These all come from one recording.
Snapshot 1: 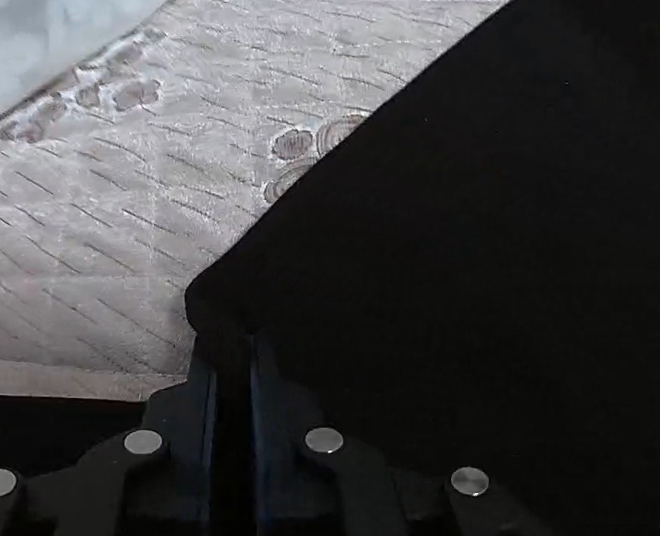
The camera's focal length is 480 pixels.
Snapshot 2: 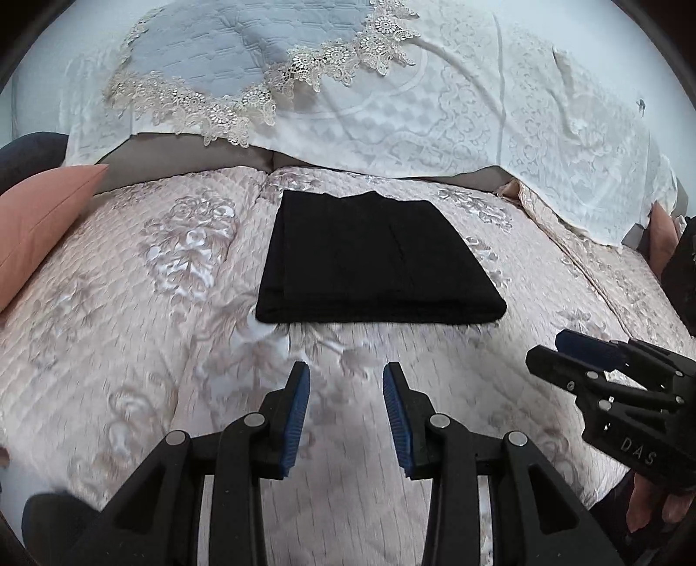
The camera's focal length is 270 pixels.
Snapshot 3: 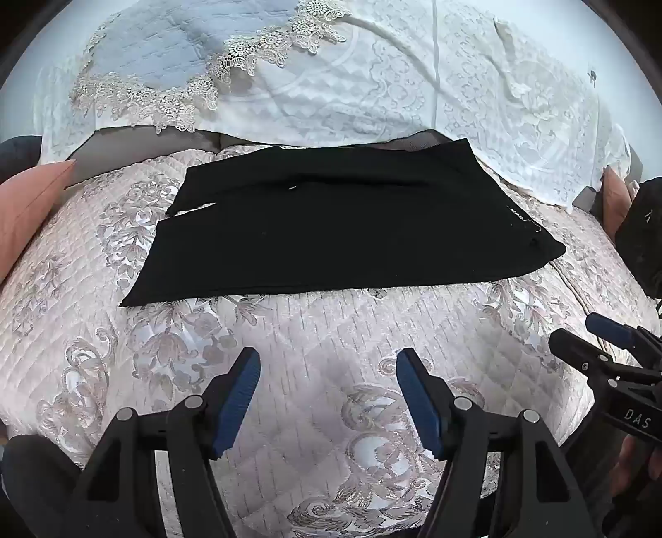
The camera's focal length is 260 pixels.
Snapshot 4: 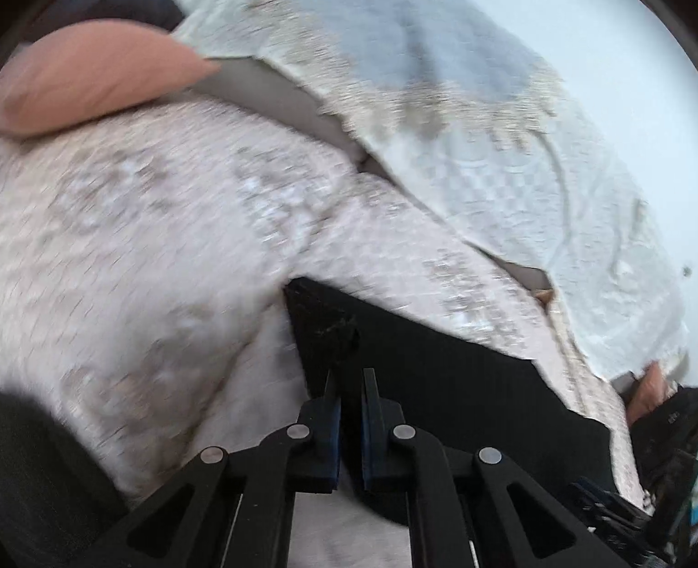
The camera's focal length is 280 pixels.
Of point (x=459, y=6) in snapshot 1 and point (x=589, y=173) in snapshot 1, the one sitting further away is point (x=459, y=6) in snapshot 1.
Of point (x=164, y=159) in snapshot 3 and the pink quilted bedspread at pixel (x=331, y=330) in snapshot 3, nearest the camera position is the pink quilted bedspread at pixel (x=331, y=330) in snapshot 3.
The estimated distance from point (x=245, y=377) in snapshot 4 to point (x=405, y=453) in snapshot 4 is 11.9 centimetres.
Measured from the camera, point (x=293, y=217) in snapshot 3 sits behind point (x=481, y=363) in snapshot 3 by 10.3 centimetres.
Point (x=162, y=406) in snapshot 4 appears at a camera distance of 11.1 centimetres.
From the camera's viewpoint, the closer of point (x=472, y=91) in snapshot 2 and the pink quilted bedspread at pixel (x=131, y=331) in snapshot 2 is the pink quilted bedspread at pixel (x=131, y=331) in snapshot 2.
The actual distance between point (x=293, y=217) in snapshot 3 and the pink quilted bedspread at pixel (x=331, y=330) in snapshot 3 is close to 14.8 centimetres.
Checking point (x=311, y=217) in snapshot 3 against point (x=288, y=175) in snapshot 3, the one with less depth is point (x=311, y=217) in snapshot 3.
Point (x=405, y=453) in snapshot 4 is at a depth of 6.6 centimetres.
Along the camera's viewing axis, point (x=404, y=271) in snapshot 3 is 23.7 centimetres out.
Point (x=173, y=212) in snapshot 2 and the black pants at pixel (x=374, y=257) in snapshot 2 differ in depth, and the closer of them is the black pants at pixel (x=374, y=257) in snapshot 2.
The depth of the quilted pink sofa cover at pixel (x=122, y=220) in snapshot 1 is 13.1 centimetres.
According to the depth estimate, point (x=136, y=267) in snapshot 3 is 24.6 centimetres from the camera.
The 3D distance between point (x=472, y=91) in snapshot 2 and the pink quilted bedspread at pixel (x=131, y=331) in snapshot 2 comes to 68.0 centimetres.
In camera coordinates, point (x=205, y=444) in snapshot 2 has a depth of 7.0 centimetres.
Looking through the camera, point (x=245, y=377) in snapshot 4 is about 15.5 centimetres away.
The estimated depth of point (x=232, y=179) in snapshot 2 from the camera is 44.5 centimetres.
